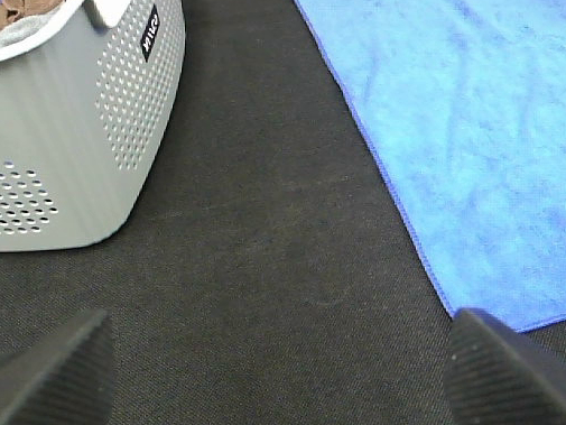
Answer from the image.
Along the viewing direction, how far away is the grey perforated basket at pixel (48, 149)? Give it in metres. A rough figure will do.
0.36 metres
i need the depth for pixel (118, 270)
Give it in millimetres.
437 millimetres
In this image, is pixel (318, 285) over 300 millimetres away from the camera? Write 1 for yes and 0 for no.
1
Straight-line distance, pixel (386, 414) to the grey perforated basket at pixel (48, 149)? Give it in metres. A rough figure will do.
0.28 metres
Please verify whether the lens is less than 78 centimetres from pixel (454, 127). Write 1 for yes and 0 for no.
1
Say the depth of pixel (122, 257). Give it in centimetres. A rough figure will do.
44 centimetres
